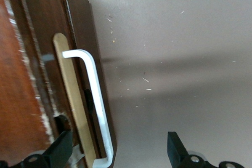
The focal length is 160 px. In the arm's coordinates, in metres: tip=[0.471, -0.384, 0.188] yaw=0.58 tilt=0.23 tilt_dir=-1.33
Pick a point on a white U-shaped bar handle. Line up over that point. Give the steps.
White U-shaped bar handle: pixel (96, 108)
Going straight down, the gripper lands at: (131, 78)
Error right in the picture ≈ -0.033 m
Error up in the picture ≈ 0.011 m, after correcting for the viewing angle (in raw pixels, the point is below the landing spot)
Picture right, in the arm's axes = (cos(yaw), sin(yaw)) = (cos(0.58), sin(0.58)) = (0.836, 0.548)
Picture up, in the arm's axes = (-sin(yaw), cos(yaw)) = (-0.548, 0.836)
Move = error right · picture right + error up · picture up = -0.033 · (0.836, 0.548) + 0.011 · (-0.548, 0.836) = (-0.034, -0.009) m
Goal = tip + move = (0.471, -0.384) + (-0.034, -0.009) = (0.437, -0.393) m
Length of the move = √((-0.034)² + (-0.009)²) = 0.035 m
Lined up before moving (within 0.02 m)? 0.035 ≥ 0.02, so no
